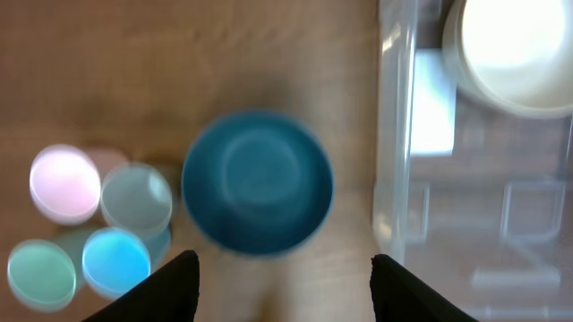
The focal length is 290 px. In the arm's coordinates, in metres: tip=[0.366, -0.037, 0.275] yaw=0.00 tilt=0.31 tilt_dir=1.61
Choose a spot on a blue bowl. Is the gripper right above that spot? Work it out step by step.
Blue bowl: at (257, 182)
Spot straight below the gripper: (289, 155)
Offset right in the image ~ -0.041 m
Offset up in the image ~ -0.036 m
Image right, in the arm's axes = (cos(yaw), sin(yaw)) = (cos(0.00), sin(0.00)) = (1.000, 0.000)
Image up, in the arm's axes = (-sin(yaw), cos(yaw)) = (0.000, 1.000)
Move = offset right * image right + offset up * image up = -0.041 * (1.000, 0.000) + (-0.036) * (0.000, 1.000) = (-0.041, -0.036) m
Target = tip + move = (0.366, -0.037) + (-0.041, -0.036) = (0.325, -0.073) m
Distance to move = sqrt((-0.041)**2 + (-0.036)**2) = 0.055 m
Lined up (within 0.02 m)? 0.055 >= 0.02, so no
